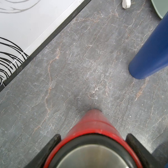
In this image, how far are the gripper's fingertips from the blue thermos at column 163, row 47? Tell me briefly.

approx 15.5 cm

